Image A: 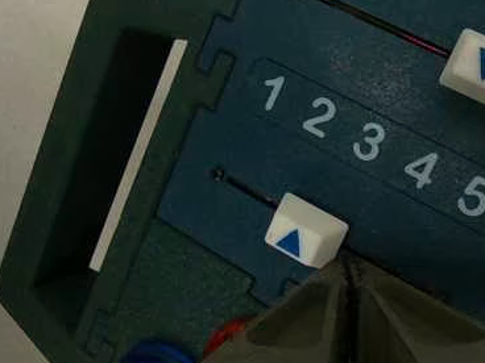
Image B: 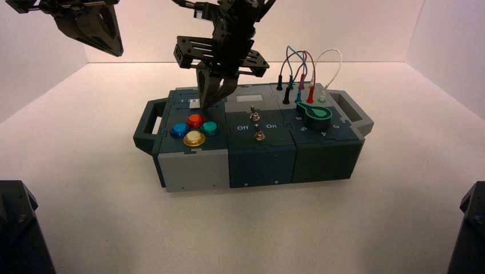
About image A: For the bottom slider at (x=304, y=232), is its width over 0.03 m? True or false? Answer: False
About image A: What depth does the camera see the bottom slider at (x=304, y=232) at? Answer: The scene depth at the bottom slider at (x=304, y=232) is 0.140 m.
